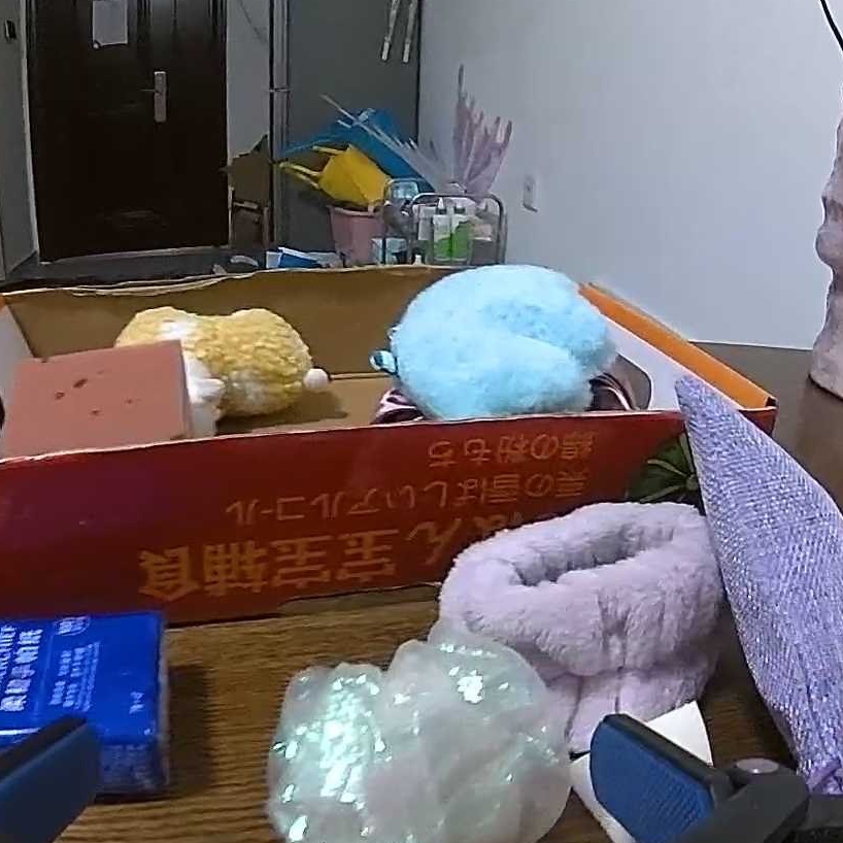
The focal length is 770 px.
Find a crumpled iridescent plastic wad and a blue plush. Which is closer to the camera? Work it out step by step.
Crumpled iridescent plastic wad: pixel (414, 778), depth ≈ 14.2 cm
Blue plush: pixel (502, 345), depth ≈ 27.4 cm
Depths: 14.2 < 27.4
Closer to the camera: crumpled iridescent plastic wad
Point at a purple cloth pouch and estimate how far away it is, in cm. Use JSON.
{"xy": [785, 587], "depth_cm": 17.6}
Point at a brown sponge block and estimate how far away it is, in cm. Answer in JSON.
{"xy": [100, 397], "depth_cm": 27.7}
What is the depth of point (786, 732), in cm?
16.9
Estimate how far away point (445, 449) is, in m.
0.237
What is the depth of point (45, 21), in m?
3.507
